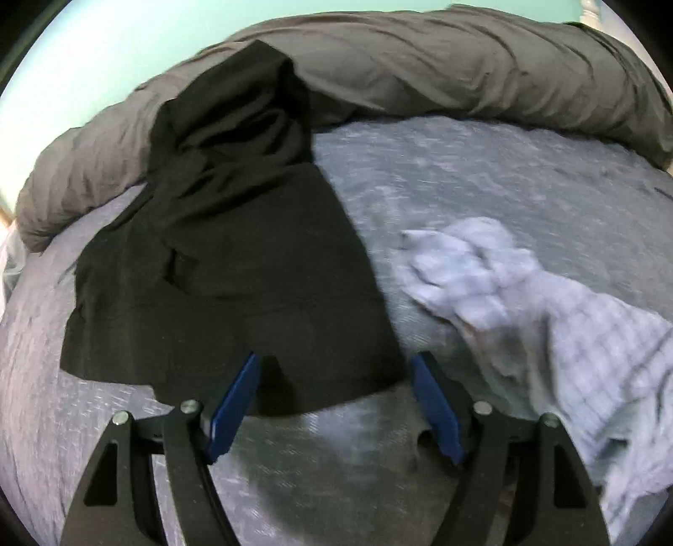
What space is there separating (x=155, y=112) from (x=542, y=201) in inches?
19.41

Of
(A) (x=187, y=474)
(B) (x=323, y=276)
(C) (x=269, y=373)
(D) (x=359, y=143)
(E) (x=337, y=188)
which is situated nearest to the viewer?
(A) (x=187, y=474)

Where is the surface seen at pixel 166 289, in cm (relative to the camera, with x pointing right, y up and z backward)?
(-11.2, 0.1, -14.5)

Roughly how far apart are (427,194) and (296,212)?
0.100m

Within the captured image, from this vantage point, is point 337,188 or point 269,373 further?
point 337,188

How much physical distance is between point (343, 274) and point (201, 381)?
0.097m

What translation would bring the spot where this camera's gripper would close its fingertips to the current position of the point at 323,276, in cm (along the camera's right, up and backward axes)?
(-0.8, 4.4, -1.0)

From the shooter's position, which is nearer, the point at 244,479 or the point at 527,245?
the point at 244,479

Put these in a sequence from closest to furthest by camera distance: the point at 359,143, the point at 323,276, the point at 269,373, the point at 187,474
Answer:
the point at 187,474 < the point at 269,373 < the point at 323,276 < the point at 359,143

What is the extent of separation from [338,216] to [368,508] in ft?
0.535

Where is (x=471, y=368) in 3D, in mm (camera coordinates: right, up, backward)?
(62, -36, -104)

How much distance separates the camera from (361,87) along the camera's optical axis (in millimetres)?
232

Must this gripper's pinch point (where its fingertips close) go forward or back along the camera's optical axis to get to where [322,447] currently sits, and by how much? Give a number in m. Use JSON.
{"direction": "back", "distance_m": 0.030}

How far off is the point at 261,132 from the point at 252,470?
27.7 cm

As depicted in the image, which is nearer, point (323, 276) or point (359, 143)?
point (323, 276)

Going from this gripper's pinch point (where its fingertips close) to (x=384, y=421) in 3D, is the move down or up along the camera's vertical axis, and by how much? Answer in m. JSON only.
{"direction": "down", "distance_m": 0.021}

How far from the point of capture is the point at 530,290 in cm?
8.4

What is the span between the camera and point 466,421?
2.48 inches

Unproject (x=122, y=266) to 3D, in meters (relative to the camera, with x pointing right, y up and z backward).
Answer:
(-0.179, 0.020, -0.162)

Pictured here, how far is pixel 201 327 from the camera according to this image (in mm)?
130

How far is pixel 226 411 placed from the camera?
72 mm

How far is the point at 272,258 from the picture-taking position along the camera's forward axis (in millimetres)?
146

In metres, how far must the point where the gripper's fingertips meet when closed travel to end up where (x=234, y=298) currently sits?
0.066

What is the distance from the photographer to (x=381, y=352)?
115 millimetres

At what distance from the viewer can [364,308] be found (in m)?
0.129

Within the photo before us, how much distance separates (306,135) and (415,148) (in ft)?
0.384

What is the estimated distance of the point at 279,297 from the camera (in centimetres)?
13.5
